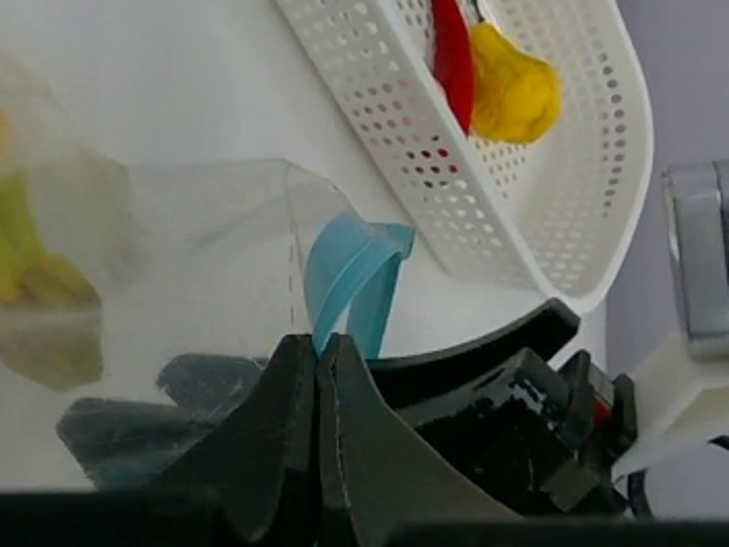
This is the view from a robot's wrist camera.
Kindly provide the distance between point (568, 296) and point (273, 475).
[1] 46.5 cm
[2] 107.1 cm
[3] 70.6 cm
1
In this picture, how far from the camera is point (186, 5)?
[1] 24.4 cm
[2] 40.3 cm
2
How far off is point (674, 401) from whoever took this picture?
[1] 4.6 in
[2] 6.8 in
2
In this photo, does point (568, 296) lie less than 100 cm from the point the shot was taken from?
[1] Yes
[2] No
1
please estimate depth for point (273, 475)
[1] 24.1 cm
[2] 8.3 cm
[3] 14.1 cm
2
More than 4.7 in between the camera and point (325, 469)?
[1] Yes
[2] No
2
